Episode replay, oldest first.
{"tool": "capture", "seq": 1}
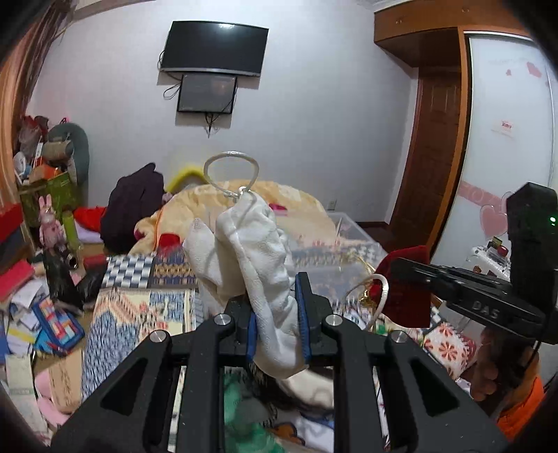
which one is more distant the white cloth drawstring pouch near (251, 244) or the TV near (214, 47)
the TV
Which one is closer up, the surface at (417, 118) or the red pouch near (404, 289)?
the red pouch near (404, 289)
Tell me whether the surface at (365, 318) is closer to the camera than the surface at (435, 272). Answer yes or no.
no
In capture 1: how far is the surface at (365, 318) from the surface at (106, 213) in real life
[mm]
922 mm
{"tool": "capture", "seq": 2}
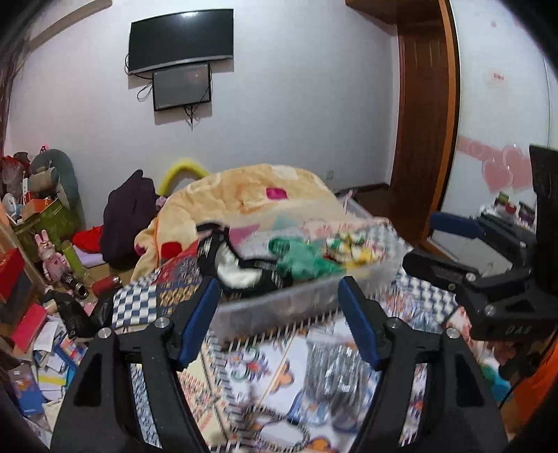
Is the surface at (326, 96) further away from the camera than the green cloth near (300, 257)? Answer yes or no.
yes
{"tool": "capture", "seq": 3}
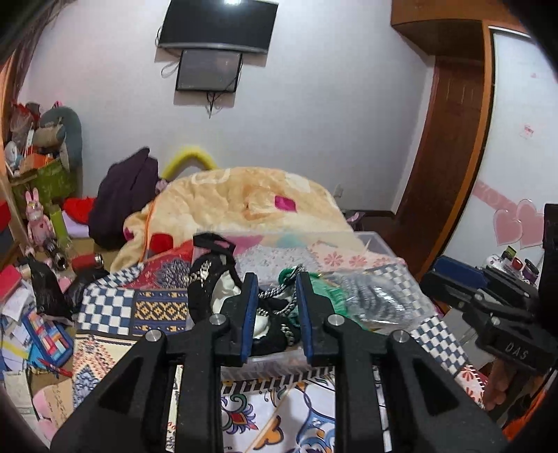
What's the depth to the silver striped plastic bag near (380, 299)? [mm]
183 mm
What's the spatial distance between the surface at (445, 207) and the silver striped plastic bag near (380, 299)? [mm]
2061 mm
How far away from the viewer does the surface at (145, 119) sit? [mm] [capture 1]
1191 mm
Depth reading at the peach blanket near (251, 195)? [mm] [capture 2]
807 mm
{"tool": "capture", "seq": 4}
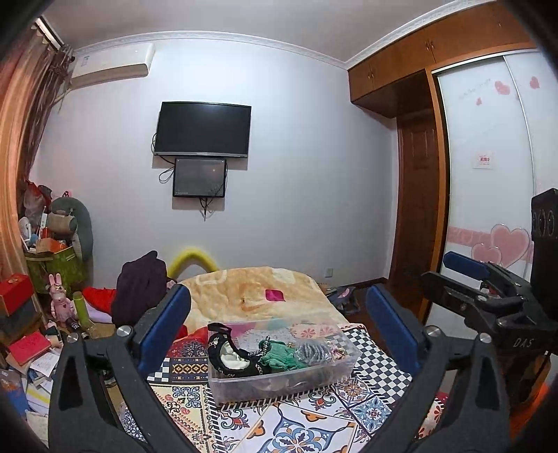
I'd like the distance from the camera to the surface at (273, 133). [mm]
1715 mm
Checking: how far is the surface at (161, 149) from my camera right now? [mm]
1349 mm
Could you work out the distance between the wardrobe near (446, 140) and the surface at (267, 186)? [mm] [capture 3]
1958 mm
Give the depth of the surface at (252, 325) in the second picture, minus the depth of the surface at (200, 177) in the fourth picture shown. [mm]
-1257 mm
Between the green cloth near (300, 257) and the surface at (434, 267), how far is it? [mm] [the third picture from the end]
143 mm
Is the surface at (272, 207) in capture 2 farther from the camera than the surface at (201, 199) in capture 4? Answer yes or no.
no
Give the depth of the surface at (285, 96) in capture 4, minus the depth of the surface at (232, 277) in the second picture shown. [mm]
1494 mm
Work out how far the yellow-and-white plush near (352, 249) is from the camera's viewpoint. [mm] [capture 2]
277 mm
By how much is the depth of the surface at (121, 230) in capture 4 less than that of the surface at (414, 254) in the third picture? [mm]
471 mm
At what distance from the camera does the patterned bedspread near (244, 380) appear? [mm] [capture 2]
187 mm
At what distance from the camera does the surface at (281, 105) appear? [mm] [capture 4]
1703 mm
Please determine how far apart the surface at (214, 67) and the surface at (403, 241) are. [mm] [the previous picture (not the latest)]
2295 mm
